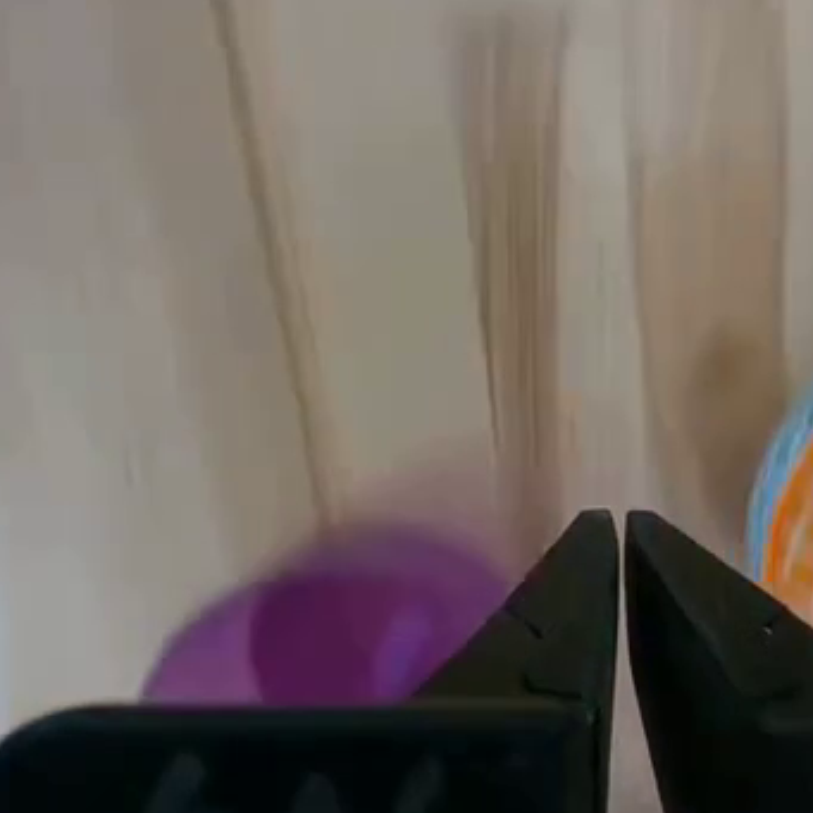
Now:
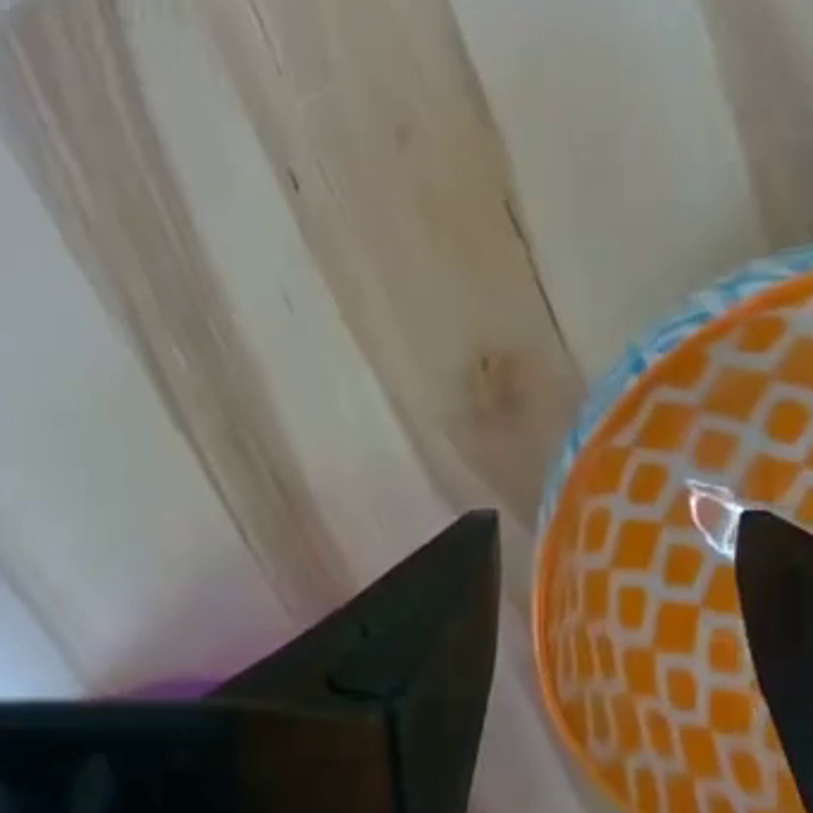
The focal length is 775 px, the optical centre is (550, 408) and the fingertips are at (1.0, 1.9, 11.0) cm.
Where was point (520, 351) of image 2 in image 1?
[748, 342]
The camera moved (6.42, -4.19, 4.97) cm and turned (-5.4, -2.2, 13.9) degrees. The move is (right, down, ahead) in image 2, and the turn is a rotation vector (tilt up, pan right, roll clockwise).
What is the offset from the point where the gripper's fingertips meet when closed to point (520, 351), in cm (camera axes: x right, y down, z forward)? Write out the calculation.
Match in image 1: (748, 342)
Lens distortion: small
With the camera's turn undone = (748, 342) rotated by (5.4, 2.2, -13.9) degrees = (752, 216)
Shift in x = 752 - 520 = 232 px
Pixels from centre = 752 - 550 = 202 px
Depth = (focal length * move right - pixels from centre * move ahead) / shift = (775 * 6.42 - 202 * 4.97) / 232 = (4975.5 - 1003.94) / 232 = 3971.56 / 232 = 17.1 cm
Right of the camera = (x - centre x) * depth / focal length = (520 - 550) * 17.1 / 775 = -0.7 cm
Down from the camera = (y - centre y) * depth / focal length = (351 - 408) * 17.1 / 775 = -1.3 cm
Offset = (right, down, depth) - fingertips = (-0.7, -1.3, 17.1) - (1.0, 1.9, 11.0) = (-1.7, -3.2, 6.1) cm
Would closing now pinch that exact spot? no
